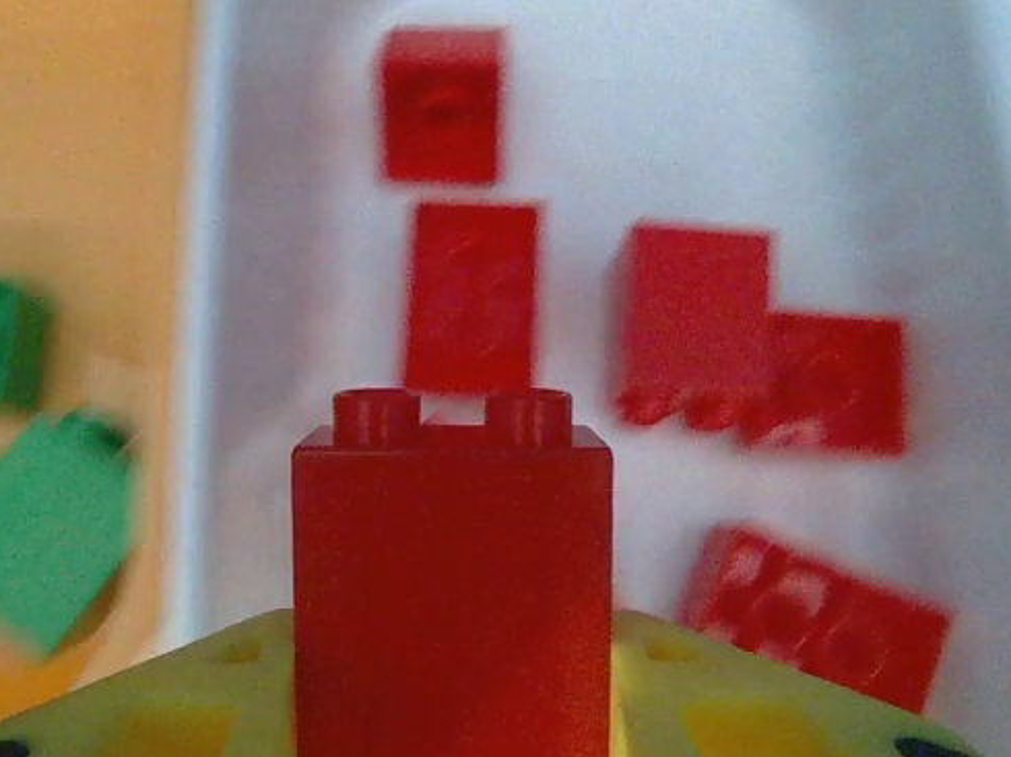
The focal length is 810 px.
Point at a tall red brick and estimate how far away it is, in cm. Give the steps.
Location: (452, 626)
Endpoints: (294, 596), (611, 596)
Apparent size = 611 - 294 = 317 px
True size: about 3.1 cm
Distance from the camera = focal length * true size / apparent size = 810 * 3.1 / 317 = 7.9 cm
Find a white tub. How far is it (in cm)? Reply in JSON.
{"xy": [997, 161], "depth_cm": 15.6}
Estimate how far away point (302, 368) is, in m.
0.211
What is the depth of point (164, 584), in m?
0.138
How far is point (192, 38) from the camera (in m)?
0.161
